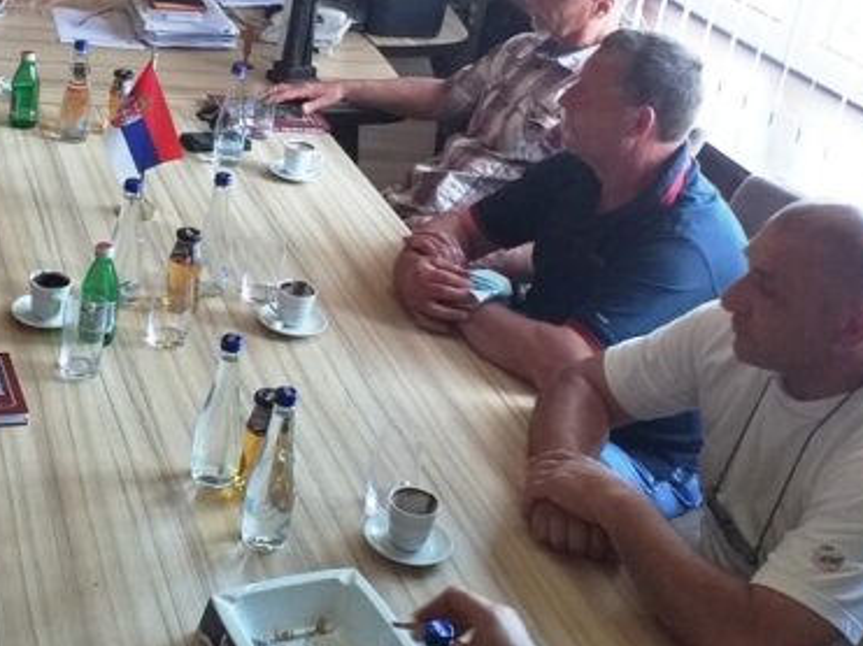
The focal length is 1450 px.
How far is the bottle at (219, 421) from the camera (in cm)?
187.4
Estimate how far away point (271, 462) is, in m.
1.69
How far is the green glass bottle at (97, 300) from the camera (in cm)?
218.5
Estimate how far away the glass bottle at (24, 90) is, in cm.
299.7
